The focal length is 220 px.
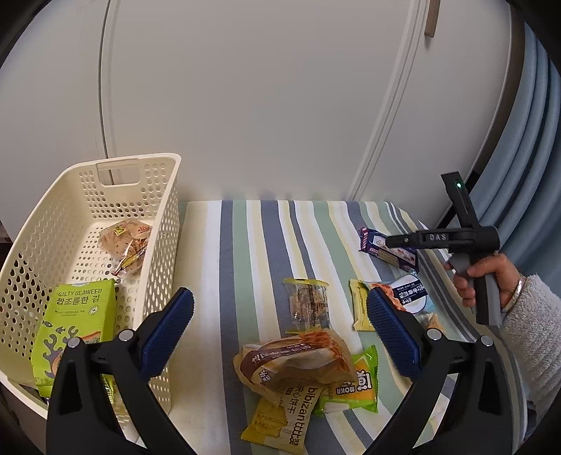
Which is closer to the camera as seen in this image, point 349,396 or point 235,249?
point 349,396

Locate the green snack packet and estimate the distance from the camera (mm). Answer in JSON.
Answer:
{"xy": [354, 389], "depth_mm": 153}

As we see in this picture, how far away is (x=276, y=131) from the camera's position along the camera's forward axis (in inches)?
11.67

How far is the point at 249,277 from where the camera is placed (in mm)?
260

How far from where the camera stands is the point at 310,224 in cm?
36.0

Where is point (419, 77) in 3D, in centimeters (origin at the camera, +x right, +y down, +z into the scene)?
(25.2, -27.3, 25.1)

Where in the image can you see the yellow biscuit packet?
[295,417]

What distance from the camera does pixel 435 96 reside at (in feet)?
0.918

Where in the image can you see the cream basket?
(168, 224)

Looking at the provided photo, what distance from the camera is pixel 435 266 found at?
336 millimetres

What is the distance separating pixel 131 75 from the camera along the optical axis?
0.575ft

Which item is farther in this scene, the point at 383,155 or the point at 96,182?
the point at 383,155

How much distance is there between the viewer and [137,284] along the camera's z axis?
211 millimetres

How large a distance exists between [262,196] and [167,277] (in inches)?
8.93

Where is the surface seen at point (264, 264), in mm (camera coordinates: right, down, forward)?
(-18, 46, 280)

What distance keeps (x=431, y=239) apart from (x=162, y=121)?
0.380 meters

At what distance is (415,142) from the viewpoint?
355 mm

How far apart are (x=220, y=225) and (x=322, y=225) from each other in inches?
6.65

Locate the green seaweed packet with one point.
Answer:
(75, 329)

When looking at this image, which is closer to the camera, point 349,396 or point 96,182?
point 349,396

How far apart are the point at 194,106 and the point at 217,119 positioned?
3.8cm
